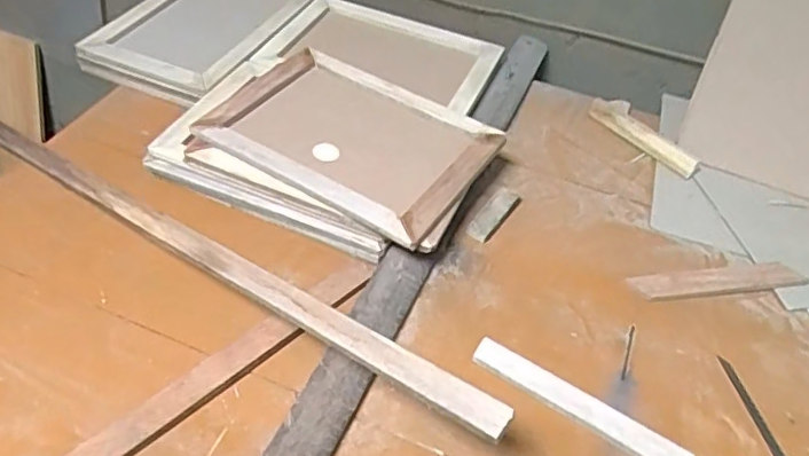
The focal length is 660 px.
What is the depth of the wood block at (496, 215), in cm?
75.8
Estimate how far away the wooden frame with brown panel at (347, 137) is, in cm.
75.7
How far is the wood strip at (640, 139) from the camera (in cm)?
87.3
